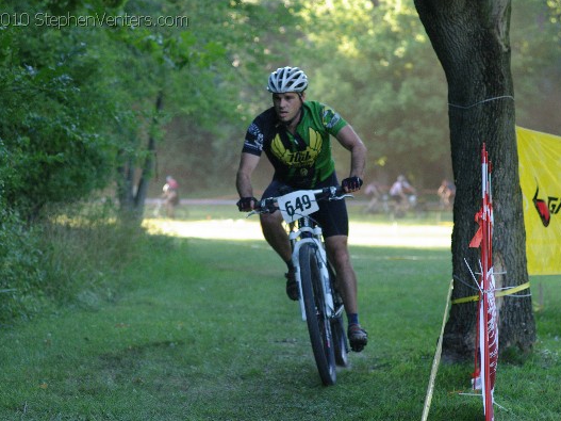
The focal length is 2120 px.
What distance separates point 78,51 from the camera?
21672 millimetres

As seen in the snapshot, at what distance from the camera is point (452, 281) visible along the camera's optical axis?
14594 mm

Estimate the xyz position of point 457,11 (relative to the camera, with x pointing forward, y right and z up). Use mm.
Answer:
(15343, 1279, 1441)

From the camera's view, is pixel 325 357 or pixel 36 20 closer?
pixel 325 357

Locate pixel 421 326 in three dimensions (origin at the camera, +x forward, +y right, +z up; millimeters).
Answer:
(20953, 1389, -1147)

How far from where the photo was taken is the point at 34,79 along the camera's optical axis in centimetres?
1753

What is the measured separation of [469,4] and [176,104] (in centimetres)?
2685

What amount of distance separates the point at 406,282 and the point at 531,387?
56.7ft

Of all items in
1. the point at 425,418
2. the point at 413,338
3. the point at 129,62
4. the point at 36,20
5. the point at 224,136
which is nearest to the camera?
the point at 425,418

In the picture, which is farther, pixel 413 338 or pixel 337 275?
pixel 413 338

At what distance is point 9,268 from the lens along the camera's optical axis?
60.7ft

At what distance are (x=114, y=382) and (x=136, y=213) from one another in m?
21.4

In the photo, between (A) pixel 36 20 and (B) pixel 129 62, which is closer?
(A) pixel 36 20

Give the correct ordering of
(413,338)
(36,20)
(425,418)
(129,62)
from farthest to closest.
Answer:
(129,62) > (36,20) > (413,338) > (425,418)

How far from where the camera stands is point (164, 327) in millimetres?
20282

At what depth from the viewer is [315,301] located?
14.7 meters

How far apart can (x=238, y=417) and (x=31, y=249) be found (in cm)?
812

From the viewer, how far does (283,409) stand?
1327 centimetres

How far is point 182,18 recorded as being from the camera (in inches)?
1503

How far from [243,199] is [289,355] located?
3182 mm

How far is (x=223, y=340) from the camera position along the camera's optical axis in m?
19.0

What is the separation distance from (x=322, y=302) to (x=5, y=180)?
4.37 meters

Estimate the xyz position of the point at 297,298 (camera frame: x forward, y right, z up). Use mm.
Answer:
(15313, 123, -638)
